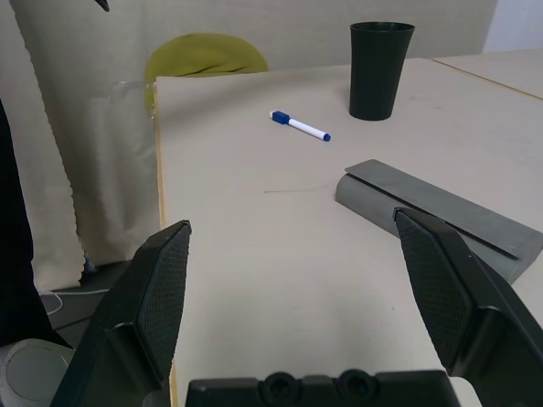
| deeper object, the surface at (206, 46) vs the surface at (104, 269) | The surface at (104, 269). |
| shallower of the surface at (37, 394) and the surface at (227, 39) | The surface at (37, 394). |
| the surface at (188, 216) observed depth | 33.6 cm. |
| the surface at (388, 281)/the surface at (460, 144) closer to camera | The surface at (388, 281). |
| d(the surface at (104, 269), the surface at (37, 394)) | 106.8 cm. |
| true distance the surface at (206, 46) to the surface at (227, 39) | 6.2 cm. |
